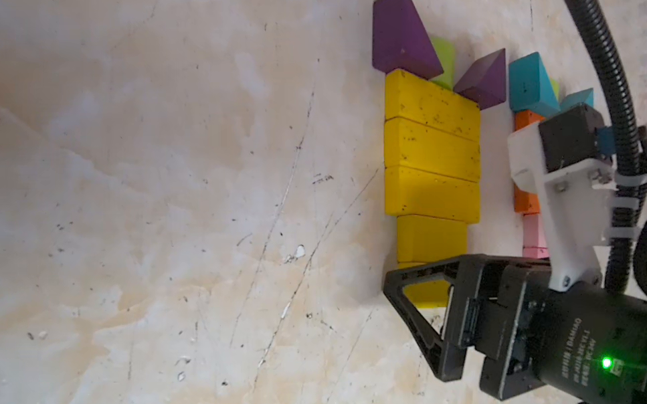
viewer distance to pixel (365, 195) = 11.6 in
pixel (336, 194)/pixel (614, 385) closer to camera = pixel (614, 385)
camera depth of pixel (14, 158) = 7.5 in
estimated depth of pixel (102, 16) = 8.5 in
pixel (390, 213) depth estimate = 11.8 in
pixel (142, 220) depth from viewpoint = 8.4 in
pixel (365, 195) ↔ pixel (14, 158) distance = 7.1 in
range pixel (390, 213) to pixel (142, 220) = 6.1 in
